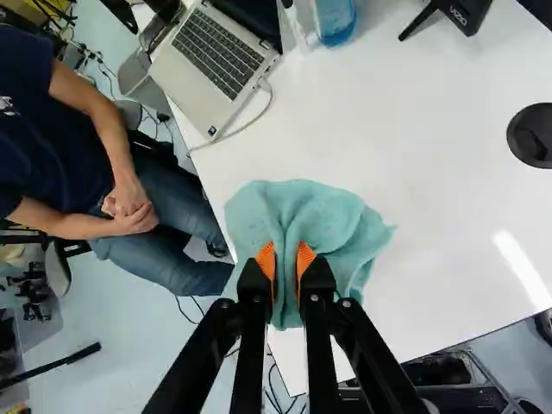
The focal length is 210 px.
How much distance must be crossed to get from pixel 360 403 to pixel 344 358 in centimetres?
56.9

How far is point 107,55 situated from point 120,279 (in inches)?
88.35

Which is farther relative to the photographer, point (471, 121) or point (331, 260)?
point (471, 121)

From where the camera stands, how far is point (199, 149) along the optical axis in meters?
0.451

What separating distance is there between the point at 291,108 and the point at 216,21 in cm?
29.5

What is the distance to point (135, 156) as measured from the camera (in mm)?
744

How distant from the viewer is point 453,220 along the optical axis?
27.8 centimetres

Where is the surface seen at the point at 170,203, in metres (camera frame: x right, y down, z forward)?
(-0.398, -0.037, 0.715)

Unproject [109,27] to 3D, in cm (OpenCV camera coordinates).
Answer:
(-185.2, -199.3, 208.0)

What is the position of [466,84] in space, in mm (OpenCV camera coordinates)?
(260, -187, 285)

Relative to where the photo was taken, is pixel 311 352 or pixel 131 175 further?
pixel 131 175

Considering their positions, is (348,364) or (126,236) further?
(126,236)

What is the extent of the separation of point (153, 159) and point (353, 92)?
0.777 metres

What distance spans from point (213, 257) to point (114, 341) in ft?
4.115

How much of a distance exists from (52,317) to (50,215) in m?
2.409

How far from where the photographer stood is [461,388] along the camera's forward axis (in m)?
0.596

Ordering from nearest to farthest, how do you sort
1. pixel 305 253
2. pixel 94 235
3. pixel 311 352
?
1. pixel 311 352
2. pixel 305 253
3. pixel 94 235

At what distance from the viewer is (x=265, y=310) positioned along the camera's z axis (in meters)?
0.118

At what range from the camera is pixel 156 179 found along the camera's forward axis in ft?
2.370

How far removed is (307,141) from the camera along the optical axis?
1.193 feet

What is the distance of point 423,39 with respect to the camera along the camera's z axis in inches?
12.21

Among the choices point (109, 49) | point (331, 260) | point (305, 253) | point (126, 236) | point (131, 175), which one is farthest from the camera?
point (109, 49)

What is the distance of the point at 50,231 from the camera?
669 mm
